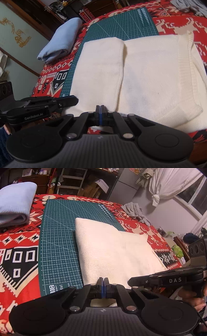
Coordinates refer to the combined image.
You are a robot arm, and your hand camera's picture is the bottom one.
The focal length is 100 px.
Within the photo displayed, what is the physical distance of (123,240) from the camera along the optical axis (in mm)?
263

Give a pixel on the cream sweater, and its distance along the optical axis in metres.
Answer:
[113, 252], 0.213 metres

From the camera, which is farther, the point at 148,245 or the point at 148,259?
the point at 148,245

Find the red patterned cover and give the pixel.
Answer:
(19, 240)

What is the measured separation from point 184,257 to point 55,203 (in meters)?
1.126

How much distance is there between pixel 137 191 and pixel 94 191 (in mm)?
871

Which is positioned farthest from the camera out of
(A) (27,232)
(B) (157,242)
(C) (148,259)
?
(B) (157,242)

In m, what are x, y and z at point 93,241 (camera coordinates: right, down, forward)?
(-0.021, -0.035, 0.197)

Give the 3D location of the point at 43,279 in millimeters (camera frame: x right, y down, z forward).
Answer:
(-108, 39, 148)

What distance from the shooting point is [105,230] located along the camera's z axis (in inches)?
9.30

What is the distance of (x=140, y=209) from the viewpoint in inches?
20.73

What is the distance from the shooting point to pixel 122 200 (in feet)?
5.247

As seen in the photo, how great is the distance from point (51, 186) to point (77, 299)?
1685mm

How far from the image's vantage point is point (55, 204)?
31.5cm

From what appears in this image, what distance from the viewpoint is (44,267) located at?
0.529ft

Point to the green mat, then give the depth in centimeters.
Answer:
(58, 240), 21.4 centimeters

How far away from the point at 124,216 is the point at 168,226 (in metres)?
1.194

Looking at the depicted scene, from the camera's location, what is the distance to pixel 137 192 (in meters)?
1.510

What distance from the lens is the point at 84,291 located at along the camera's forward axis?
0.293 ft

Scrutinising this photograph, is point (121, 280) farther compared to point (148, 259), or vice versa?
point (148, 259)
